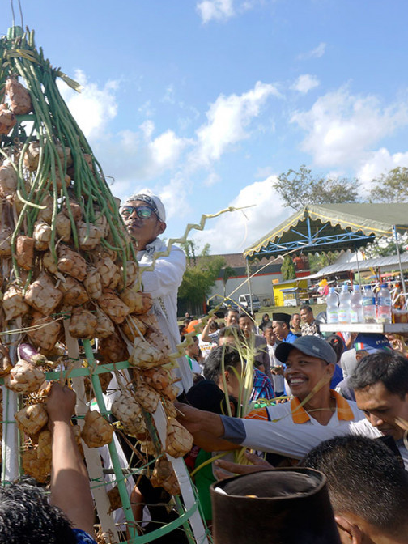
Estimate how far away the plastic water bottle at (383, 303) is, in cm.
387.9
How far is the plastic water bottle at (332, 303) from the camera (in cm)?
484.2
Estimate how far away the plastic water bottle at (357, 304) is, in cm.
425.0
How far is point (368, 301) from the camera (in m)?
4.066
